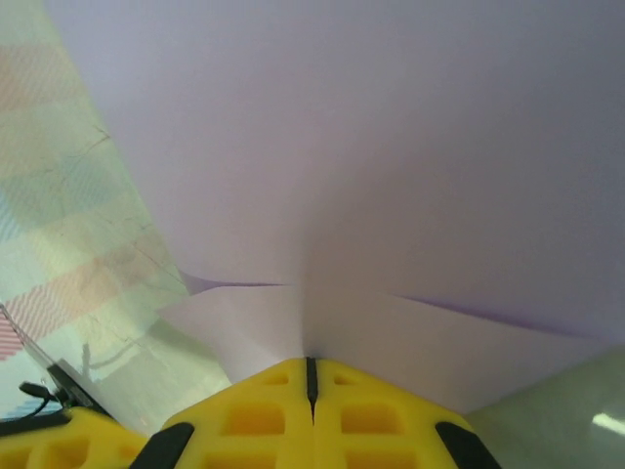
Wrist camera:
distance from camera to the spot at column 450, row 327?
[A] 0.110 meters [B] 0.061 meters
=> [B] 0.061 meters
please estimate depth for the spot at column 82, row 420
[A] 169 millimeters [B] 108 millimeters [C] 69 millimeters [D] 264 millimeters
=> [B] 108 millimeters
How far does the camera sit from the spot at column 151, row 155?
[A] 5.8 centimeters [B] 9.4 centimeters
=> [B] 9.4 centimeters
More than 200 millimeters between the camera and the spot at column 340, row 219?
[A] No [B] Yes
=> [A] No
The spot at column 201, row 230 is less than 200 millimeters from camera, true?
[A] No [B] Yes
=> [B] Yes
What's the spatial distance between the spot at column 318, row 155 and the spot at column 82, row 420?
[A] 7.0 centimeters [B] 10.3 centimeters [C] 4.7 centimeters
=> [B] 10.3 centimeters
